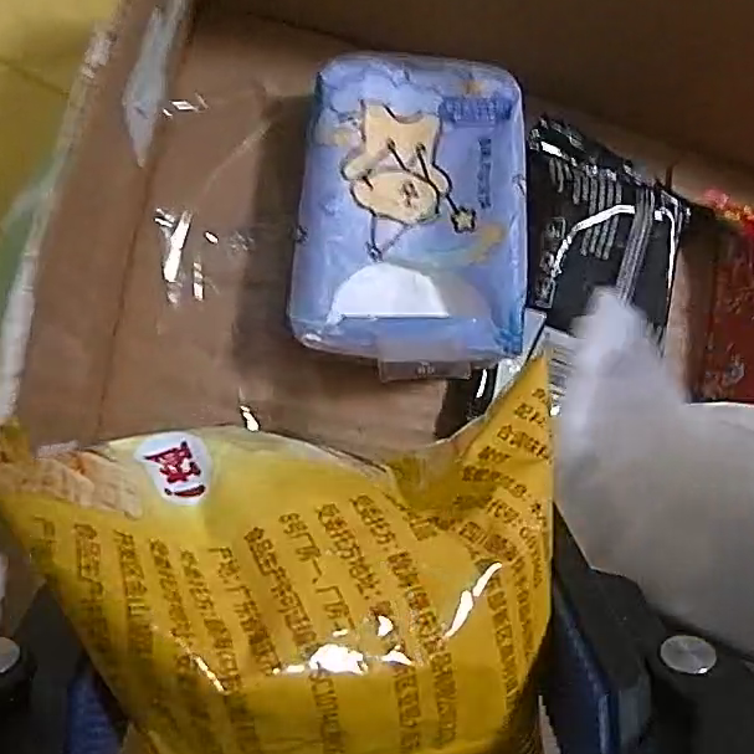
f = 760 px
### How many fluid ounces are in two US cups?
16 fluid ounces

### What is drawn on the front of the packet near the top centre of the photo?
It has a cartoon character in a pale yellow-orange colour, holding a stick with a star on it.

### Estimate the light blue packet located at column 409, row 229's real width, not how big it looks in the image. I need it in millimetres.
73

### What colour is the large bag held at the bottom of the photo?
Yellow

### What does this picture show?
A gripper holds a shiny printed bag above a cardboard box containing several other packets.

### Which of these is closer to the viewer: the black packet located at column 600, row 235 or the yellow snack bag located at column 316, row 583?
yellow snack bag

